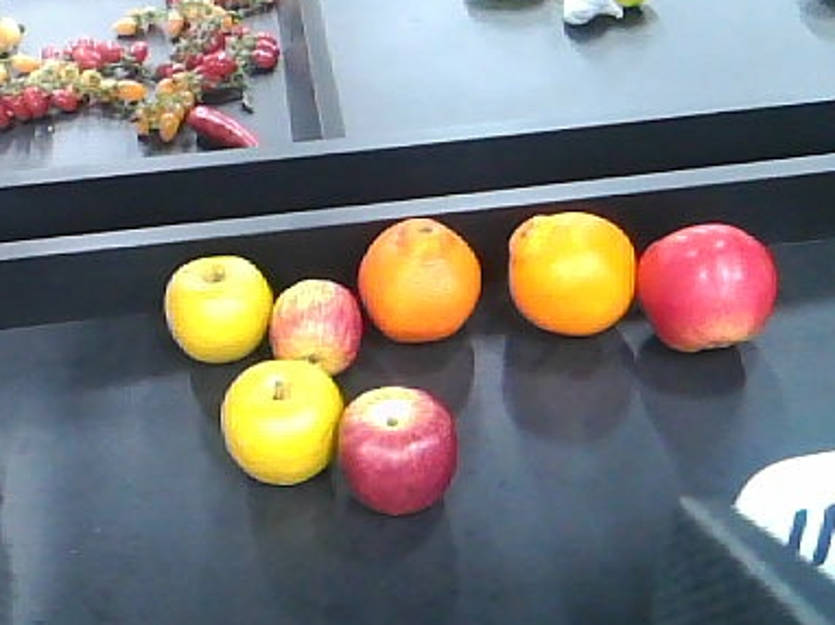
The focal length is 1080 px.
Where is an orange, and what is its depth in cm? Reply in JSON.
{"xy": [418, 274], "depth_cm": 76.6}
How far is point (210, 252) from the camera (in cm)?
82.6
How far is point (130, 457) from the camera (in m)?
0.74
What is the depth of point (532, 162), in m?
0.93
